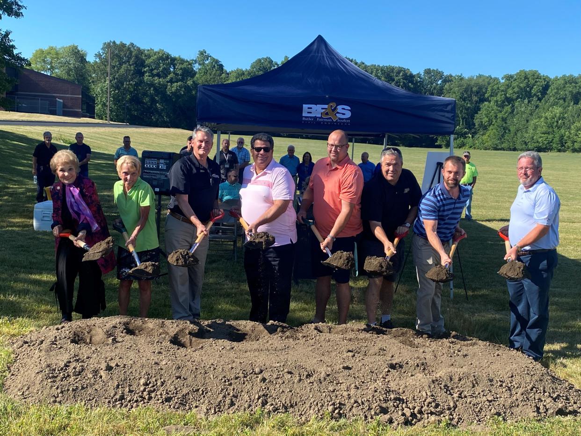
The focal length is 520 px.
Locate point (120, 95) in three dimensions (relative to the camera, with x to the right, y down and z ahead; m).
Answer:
(-22.96, -16.51, 70.69)

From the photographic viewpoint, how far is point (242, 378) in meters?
3.62

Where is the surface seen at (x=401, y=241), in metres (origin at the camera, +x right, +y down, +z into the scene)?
(1.10, 0.24, 5.21)

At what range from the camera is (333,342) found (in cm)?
436

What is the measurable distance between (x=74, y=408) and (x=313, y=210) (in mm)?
2654

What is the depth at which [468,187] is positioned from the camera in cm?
521

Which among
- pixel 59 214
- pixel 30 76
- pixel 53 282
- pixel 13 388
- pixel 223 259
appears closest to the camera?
pixel 13 388

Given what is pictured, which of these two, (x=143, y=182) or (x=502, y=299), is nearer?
(x=143, y=182)

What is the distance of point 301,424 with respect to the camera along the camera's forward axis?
3320mm

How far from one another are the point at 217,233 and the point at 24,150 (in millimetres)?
20668

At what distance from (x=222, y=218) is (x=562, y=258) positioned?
6314mm

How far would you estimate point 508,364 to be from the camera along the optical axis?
404 centimetres

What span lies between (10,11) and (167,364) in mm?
26703

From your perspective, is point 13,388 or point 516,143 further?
point 516,143

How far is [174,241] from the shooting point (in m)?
4.85

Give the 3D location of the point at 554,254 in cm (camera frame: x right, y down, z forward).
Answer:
(227, 31, 451)

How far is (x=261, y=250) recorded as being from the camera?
479cm

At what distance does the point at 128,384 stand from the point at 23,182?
48.3 ft

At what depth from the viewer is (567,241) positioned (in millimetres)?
11586

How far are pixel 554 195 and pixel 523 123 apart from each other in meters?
77.0

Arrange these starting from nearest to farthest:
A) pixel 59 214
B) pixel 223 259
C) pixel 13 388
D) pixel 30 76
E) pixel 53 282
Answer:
pixel 13 388
pixel 59 214
pixel 53 282
pixel 223 259
pixel 30 76

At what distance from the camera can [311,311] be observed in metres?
5.86

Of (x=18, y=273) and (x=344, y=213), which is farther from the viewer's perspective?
(x=18, y=273)
